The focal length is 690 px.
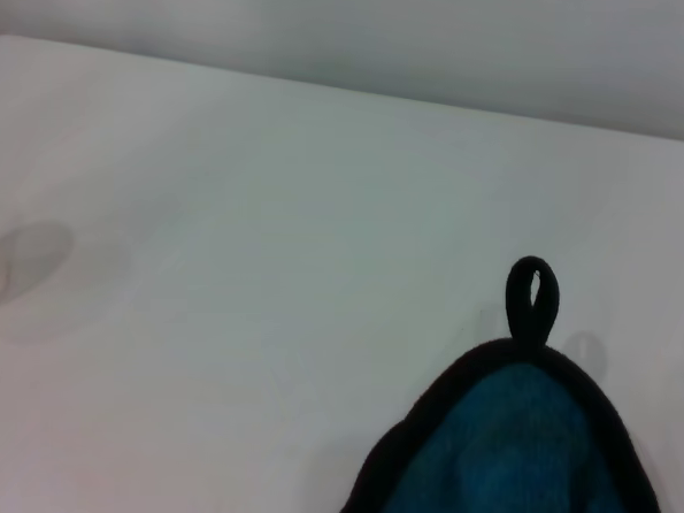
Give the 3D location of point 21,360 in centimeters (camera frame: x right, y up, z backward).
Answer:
(-15.5, -5.0, -34.0)

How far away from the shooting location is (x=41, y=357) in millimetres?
339

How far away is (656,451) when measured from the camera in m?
0.26

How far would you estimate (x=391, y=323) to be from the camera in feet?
1.04

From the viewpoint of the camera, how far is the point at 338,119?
1.481ft

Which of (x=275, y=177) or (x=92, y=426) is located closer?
(x=92, y=426)

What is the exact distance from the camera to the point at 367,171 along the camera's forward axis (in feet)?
1.33

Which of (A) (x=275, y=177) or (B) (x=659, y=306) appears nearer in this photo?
(B) (x=659, y=306)

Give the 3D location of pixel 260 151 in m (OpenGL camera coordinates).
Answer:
(-0.051, 0.066, -0.438)

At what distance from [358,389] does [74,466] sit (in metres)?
0.12

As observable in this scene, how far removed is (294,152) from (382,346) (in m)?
0.17

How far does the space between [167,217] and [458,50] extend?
210 mm

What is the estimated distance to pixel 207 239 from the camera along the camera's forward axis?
1.253ft

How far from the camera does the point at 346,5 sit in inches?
18.21

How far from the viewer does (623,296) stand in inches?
11.94

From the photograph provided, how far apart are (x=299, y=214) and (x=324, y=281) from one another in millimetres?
57

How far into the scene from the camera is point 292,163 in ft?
1.39

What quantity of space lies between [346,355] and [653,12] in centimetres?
23.8

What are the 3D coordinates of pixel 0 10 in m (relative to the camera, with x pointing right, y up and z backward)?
(-0.335, 0.241, -0.689)
